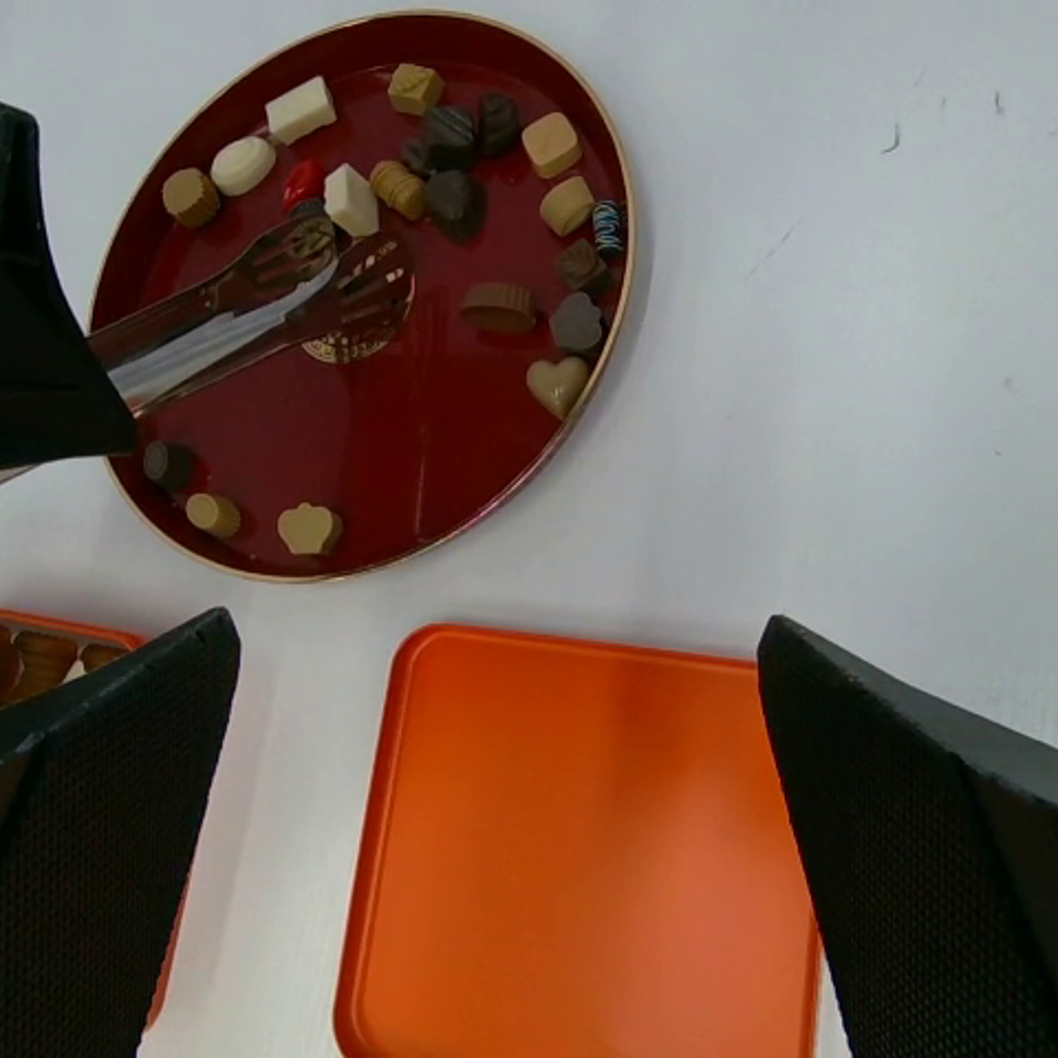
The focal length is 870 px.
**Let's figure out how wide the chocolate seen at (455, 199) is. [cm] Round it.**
3 centimetres

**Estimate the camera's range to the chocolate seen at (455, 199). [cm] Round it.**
41 centimetres

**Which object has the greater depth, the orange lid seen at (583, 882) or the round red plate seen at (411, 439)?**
The round red plate

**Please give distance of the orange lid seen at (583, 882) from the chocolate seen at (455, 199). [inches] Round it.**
12 inches

